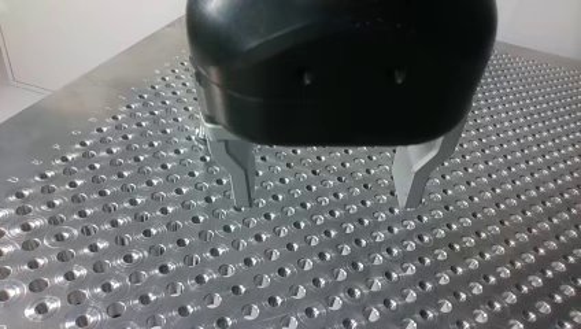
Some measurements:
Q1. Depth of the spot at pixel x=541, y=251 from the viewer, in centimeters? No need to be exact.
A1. It's about 29 cm away.

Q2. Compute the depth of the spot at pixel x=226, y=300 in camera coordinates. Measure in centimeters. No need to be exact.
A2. About 21 cm.

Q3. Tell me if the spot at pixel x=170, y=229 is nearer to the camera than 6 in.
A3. No

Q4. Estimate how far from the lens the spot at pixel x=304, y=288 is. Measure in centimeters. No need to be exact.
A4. Somewhere near 23 cm.

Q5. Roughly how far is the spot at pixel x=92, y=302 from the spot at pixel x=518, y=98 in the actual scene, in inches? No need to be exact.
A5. ~19 in

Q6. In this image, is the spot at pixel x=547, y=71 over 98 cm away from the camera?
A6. No

